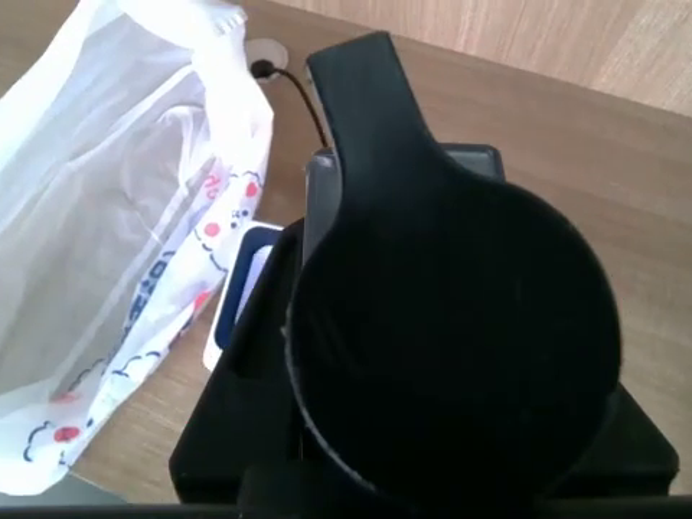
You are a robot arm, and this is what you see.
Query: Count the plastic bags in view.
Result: One plastic bag
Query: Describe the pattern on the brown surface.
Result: It has a streaky wood-grain pattern.
Query: please estimate depth for point (103,114)
In m, please.
Result: 0.390
Query: how far away is point (630,299) from the camera in this shot
In m, please.
Result: 0.395
Query: Give me the depth of the bag located at (74,260). In m, please.
Result: 0.405
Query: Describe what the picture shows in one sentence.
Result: A large black object with a rounded end sits in front of the camera above a wooden surface, with a printed white plastic bag on the left and a dark cable near the top.
